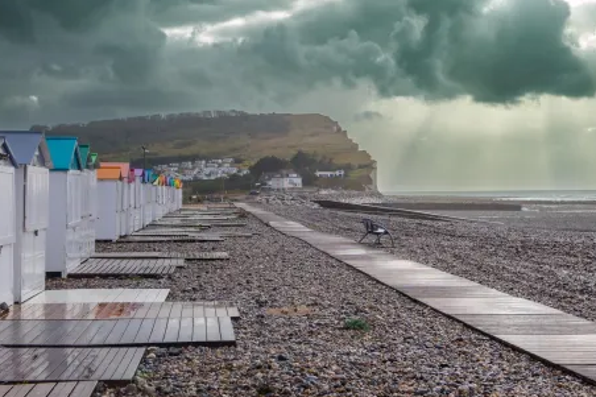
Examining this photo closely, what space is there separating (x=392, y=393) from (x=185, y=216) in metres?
37.3

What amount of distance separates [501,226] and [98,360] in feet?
104

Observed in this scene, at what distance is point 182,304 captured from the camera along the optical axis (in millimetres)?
10801

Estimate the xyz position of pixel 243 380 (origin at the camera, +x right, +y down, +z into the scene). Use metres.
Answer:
(-0.46, 1.54, 6.78)

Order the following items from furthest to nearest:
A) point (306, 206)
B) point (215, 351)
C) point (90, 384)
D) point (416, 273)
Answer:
point (306, 206) → point (416, 273) → point (215, 351) → point (90, 384)

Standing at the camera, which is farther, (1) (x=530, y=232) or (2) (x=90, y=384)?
(1) (x=530, y=232)

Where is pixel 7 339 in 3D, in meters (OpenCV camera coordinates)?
(-2.96, 1.44, 8.27)

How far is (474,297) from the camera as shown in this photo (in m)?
11.8

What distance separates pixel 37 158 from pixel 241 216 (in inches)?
1281

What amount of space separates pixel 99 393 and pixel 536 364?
3945mm

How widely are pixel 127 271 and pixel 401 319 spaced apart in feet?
22.4

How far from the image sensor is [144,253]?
18.9 m

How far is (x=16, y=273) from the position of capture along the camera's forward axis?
1095 cm

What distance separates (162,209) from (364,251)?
24.0 metres

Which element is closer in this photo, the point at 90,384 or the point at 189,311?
the point at 90,384

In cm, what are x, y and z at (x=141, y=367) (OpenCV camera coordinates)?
(-140, 152, 724)

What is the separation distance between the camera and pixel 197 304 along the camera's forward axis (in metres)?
10.8

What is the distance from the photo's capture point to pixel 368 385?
6596mm

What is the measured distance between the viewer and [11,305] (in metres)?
10.7

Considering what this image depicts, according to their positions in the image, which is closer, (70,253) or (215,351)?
(215,351)

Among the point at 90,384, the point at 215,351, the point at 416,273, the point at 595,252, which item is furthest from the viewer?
the point at 595,252

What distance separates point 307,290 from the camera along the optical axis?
12.6 metres

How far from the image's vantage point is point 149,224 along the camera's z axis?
34123 mm
